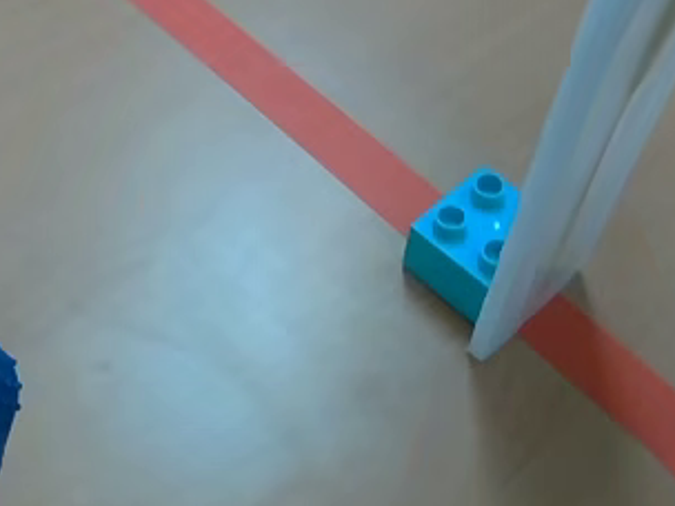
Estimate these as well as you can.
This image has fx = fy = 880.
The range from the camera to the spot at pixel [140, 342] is 24 centimeters.
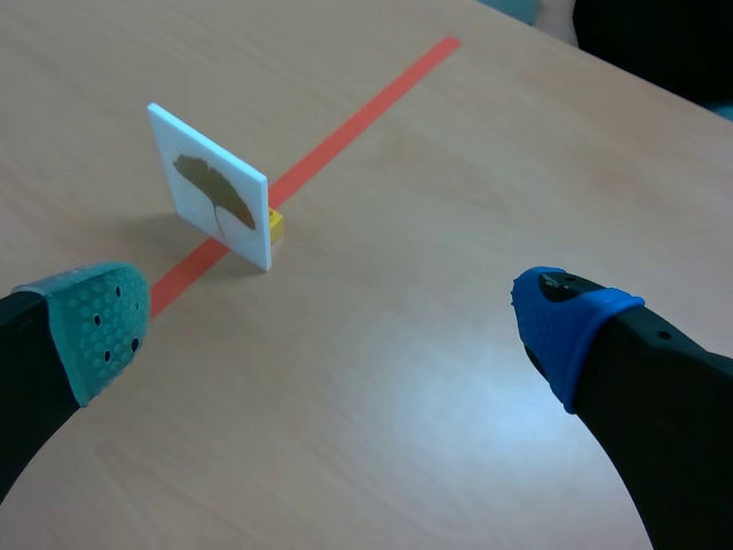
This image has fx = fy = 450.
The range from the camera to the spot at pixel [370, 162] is 40 centimeters.
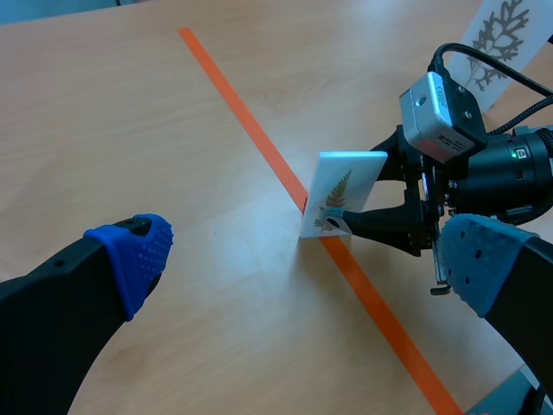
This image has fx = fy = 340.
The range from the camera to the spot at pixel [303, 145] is 42 centimeters.
